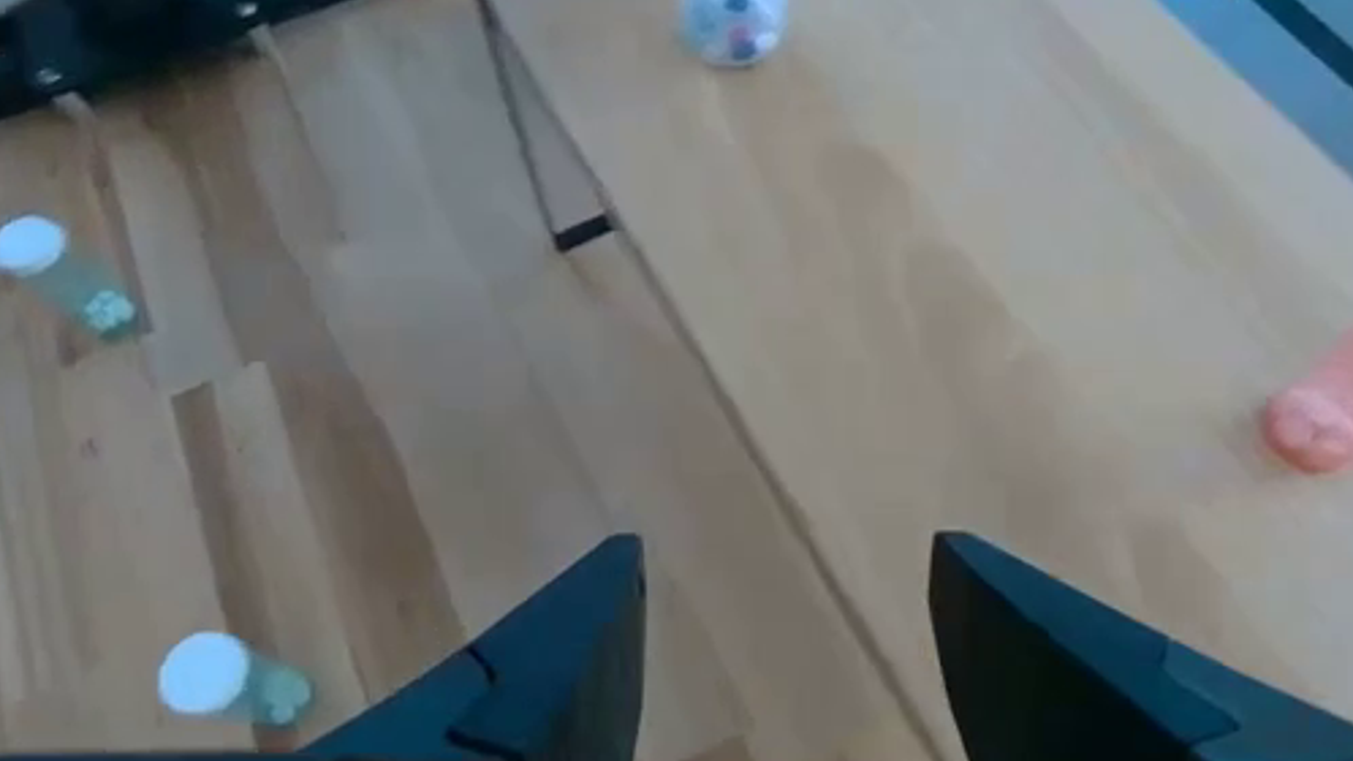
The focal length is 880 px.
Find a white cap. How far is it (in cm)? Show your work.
Pixel: (202, 675)
Opposite edges: (158, 672), (248, 672)
Size in pixels = 248 - 158 = 90 px
Actual size ~ 2.9 cm
Depth = focal length * actual size / size in pixels = 880 * 2.9 / 90 = 28.4 cm
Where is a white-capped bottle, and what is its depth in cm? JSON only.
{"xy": [721, 31], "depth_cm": 27.5}
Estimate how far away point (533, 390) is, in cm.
40.3
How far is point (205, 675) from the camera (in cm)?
28.9
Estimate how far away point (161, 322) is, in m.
0.421
